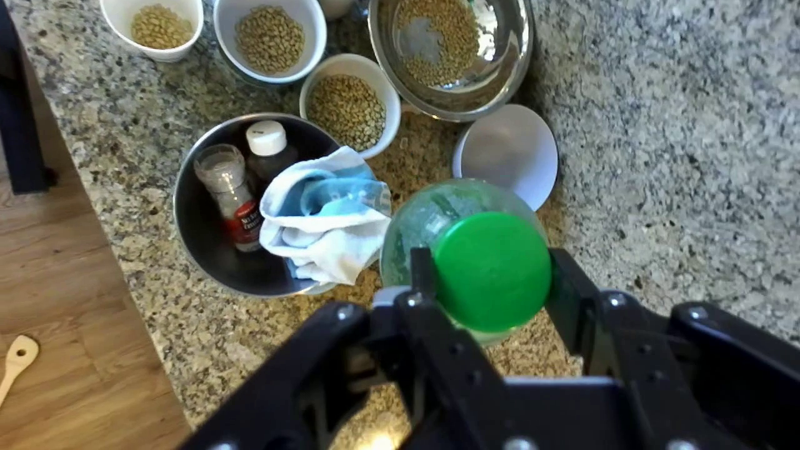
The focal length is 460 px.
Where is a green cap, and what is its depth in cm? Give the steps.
Location: (490, 250)
Endpoints: (488, 212), (498, 332)
Span in the image = sqrt((498 - 488)^2 + (332 - 212)^2) = 120 px
Actual span: about 4.0 cm
Depth = focal length * actual span / span in the image = 460 * 4.0 / 120 = 15.3 cm
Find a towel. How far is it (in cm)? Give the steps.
Location: (326, 200)
Endpoints: (282, 172), (373, 261)
Span in the image = sqrt((373 - 282)^2 + (261 - 172)^2) = 127 px
Actual span: about 13.7 cm
Depth = focal length * actual span / span in the image = 460 * 13.7 / 127 = 49.6 cm
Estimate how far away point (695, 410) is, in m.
0.08
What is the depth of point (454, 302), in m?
0.15
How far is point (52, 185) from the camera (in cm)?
123.6
